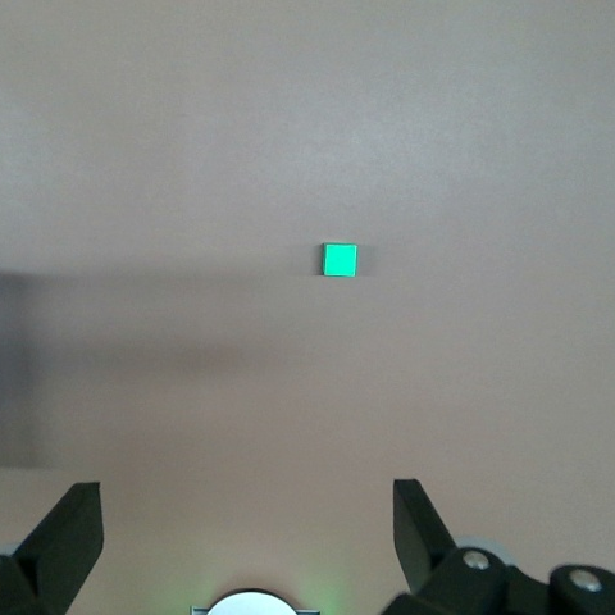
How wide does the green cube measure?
roughly 3.8 cm

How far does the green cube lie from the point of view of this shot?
Roughly 56.7 cm from the viewpoint.

